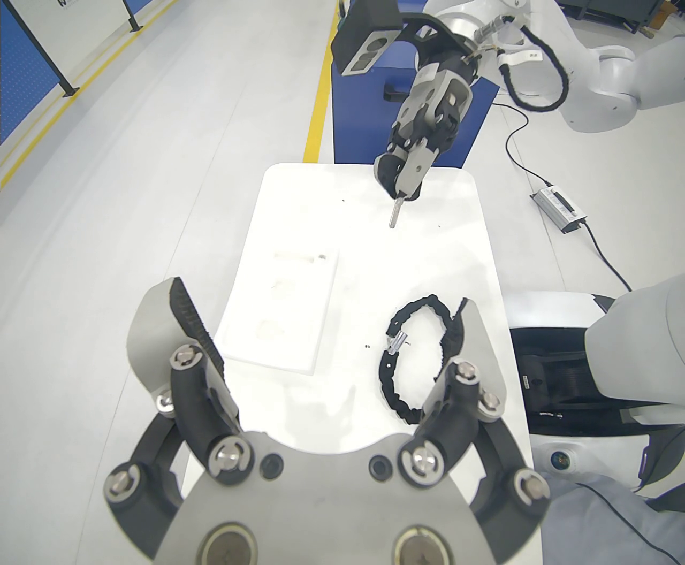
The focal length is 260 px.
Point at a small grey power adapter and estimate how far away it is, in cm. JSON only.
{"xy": [550, 199], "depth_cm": 136.7}
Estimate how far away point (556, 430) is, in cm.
66.3
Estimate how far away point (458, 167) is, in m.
0.775
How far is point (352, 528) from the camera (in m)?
0.052
